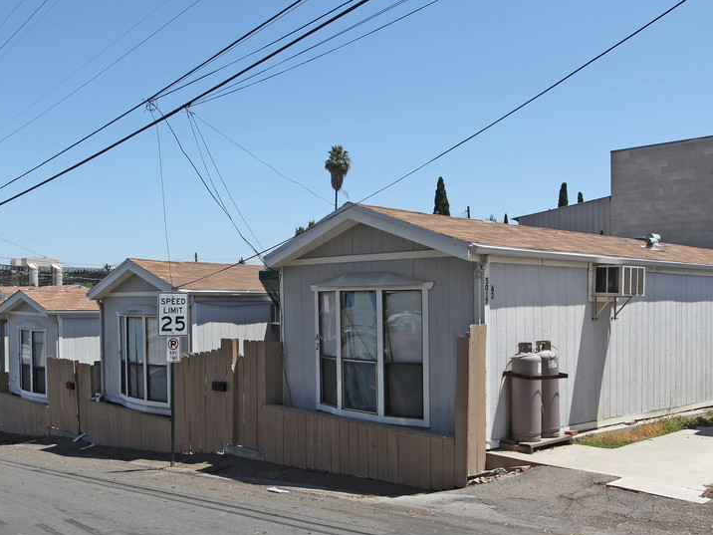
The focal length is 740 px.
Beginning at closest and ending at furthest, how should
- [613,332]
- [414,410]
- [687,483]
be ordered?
1. [687,483]
2. [414,410]
3. [613,332]

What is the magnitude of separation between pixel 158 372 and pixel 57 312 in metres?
5.23

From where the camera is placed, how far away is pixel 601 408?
11.4 meters

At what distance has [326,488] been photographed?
964cm

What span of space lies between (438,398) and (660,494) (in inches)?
111

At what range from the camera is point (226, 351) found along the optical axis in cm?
1226

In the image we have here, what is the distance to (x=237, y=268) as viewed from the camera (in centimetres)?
1711

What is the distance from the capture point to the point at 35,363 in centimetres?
2005

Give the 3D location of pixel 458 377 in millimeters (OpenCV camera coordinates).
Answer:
(1159, 1266, 8598)

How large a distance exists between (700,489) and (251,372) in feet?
21.4

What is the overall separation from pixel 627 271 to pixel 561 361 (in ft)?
5.92

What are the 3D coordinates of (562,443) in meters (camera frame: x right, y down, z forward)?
(2.73, 2.37, 10.09)

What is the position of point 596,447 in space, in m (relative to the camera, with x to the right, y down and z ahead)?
(3.17, 2.41, 10.07)

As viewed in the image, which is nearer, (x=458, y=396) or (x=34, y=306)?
(x=458, y=396)

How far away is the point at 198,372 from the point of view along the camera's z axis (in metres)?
12.9

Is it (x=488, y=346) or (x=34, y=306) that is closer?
(x=488, y=346)

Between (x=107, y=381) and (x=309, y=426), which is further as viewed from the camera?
(x=107, y=381)

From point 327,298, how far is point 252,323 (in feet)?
16.8

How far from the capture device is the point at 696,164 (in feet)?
88.1

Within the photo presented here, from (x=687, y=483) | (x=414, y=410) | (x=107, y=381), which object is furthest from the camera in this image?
(x=107, y=381)

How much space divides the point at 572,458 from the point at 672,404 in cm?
476

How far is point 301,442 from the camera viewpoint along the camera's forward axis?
35.7ft

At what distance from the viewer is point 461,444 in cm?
857
